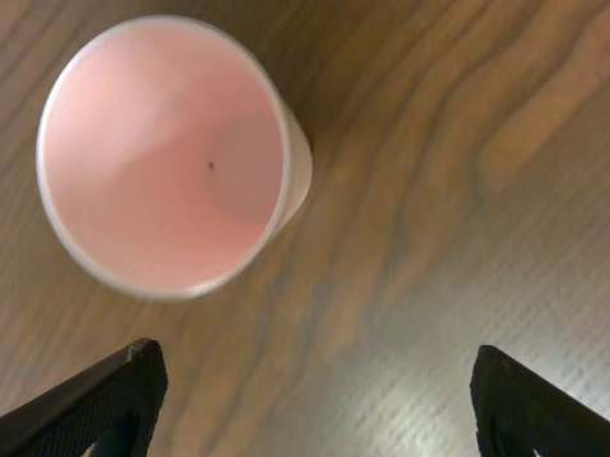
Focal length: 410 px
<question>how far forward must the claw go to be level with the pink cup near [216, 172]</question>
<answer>118 mm in the pointing direction.</answer>
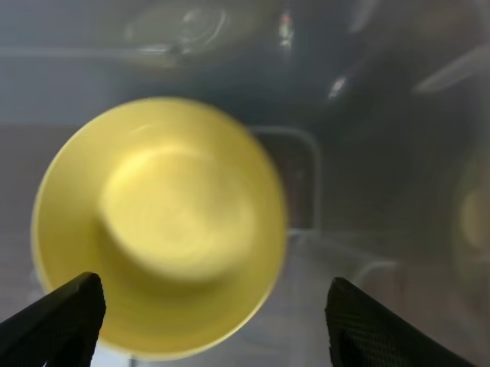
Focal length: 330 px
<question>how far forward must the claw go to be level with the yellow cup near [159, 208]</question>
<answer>108 mm in the pointing direction.</answer>
